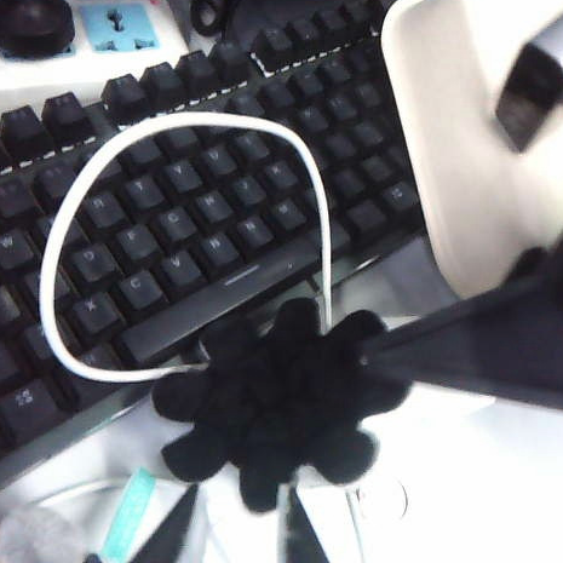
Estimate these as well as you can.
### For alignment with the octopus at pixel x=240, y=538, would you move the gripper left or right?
Hmm, left.

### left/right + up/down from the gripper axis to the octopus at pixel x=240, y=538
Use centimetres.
You'd move 1.4 cm left and 12.3 cm down.

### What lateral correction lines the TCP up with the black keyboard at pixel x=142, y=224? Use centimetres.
Roughly 5.7 cm left.

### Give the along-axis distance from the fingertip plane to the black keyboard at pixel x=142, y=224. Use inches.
Roughly 5.8 in.

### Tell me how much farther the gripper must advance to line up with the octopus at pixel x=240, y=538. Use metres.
0.079 m more.

